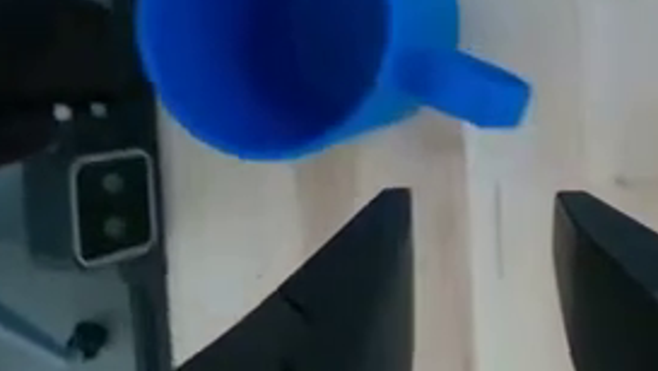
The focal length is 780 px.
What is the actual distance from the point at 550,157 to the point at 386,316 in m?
0.230

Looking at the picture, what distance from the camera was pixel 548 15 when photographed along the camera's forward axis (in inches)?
11.06

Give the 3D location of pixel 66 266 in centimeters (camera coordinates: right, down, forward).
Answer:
(-10.0, 3.0, 32.3)

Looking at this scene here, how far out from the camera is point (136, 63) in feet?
1.159

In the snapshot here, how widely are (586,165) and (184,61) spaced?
14.8cm

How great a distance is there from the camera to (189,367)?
0.211ft

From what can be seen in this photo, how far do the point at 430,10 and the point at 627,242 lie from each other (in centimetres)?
17.1

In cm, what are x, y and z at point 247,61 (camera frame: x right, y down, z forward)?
(-2.9, -4.6, 28.9)

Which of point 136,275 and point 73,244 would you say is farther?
point 136,275

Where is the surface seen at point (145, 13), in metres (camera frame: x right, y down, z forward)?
(-0.055, -0.053, 0.242)

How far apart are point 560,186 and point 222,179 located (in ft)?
0.474

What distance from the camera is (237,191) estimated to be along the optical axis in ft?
1.132

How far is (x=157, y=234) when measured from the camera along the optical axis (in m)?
0.355

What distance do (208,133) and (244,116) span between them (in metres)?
0.023

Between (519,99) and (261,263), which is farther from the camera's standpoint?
(261,263)

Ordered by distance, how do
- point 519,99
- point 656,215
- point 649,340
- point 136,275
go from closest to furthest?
point 649,340, point 519,99, point 656,215, point 136,275

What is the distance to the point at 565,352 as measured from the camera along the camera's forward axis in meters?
0.296

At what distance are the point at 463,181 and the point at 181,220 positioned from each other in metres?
0.129

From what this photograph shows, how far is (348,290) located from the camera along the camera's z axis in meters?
0.076

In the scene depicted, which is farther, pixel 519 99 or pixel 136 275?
pixel 136 275

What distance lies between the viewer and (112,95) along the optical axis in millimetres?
353

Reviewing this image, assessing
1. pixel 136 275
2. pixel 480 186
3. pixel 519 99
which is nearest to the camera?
pixel 519 99

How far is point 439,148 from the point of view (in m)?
0.306
